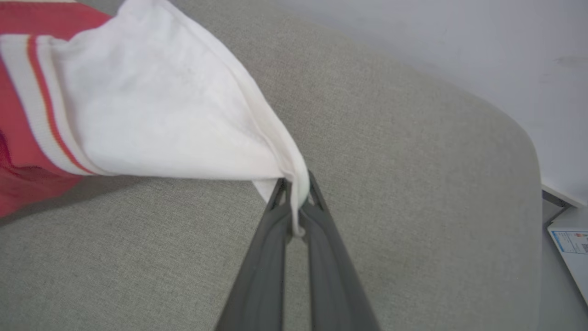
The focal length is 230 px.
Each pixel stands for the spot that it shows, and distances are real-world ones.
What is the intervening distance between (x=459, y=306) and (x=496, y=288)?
56 mm

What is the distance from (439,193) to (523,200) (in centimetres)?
13.5

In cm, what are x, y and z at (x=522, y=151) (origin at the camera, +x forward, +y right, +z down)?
(30.1, 32.3, -1.7)

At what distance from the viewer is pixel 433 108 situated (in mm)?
284

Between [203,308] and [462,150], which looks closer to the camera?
[203,308]

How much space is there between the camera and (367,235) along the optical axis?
21.5 cm

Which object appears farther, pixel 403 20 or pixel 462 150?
pixel 403 20

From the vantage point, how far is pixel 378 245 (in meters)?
0.215

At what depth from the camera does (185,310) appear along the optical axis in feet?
0.581

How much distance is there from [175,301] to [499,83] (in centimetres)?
63.7

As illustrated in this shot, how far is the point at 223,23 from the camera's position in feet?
0.878

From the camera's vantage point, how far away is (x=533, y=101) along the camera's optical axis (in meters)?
0.436

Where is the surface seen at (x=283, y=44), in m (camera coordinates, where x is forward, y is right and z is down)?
(0.272, -0.011, -0.146)

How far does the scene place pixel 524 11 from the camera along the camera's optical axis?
12.53 inches

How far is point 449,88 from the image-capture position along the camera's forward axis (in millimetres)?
315

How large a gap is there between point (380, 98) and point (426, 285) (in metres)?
0.207

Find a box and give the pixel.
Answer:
[569, 234]

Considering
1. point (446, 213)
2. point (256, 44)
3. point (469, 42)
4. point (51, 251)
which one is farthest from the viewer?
point (469, 42)
